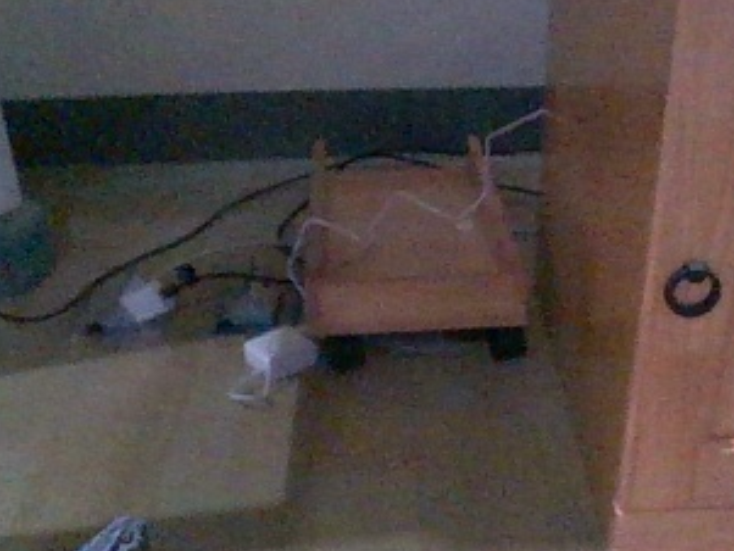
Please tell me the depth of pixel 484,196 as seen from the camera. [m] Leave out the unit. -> 1.348
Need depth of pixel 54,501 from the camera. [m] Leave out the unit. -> 0.960
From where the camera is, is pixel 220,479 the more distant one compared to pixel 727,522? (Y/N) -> Y.
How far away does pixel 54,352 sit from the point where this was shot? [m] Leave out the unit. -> 1.235
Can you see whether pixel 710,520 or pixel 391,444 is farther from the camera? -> pixel 391,444
